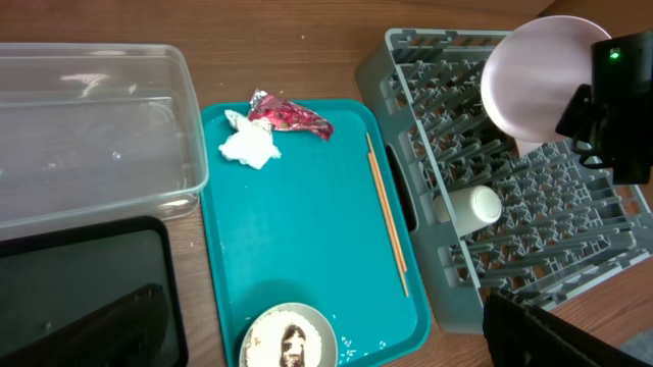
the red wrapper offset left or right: left by 6 centimetres
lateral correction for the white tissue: left by 11 centimetres
